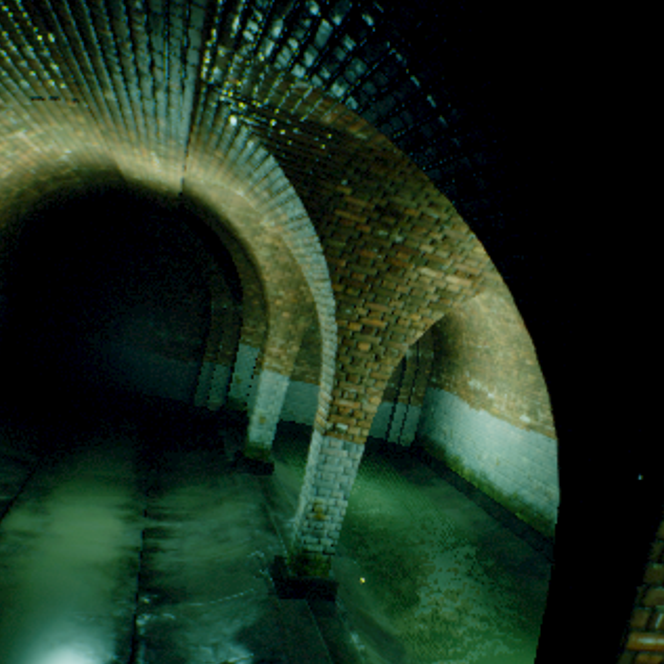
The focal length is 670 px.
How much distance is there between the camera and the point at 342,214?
609 centimetres

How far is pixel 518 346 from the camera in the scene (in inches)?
504

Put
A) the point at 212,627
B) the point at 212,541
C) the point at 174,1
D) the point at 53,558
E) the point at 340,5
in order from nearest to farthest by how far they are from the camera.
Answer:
the point at 340,5 → the point at 174,1 → the point at 212,627 → the point at 53,558 → the point at 212,541

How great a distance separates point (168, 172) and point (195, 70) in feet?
16.4

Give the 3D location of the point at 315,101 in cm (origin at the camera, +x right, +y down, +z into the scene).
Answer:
(-6, -142, 453)

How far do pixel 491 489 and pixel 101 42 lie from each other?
11.1 m

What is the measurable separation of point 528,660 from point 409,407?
10.2 meters

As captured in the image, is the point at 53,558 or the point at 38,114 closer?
the point at 38,114

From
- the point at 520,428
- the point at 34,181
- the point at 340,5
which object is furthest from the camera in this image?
the point at 520,428

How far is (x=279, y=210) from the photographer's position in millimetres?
7128

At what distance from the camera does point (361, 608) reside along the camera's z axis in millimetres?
7675

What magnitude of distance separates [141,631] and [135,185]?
292 inches

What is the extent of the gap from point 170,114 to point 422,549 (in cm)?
820

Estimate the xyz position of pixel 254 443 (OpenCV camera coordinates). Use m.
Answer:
(-1.29, 2.03, 12.12)

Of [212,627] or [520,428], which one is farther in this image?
[520,428]

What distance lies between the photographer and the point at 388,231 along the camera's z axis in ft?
20.4

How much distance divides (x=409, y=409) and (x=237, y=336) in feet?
15.7

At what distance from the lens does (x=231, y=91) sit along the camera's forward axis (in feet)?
16.1

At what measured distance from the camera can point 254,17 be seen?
3379mm

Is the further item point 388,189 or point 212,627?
point 212,627

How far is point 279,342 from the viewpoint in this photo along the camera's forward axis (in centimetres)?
1200

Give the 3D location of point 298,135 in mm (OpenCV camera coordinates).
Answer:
(-191, -1412, 5265)

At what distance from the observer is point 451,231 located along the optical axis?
6.11 metres
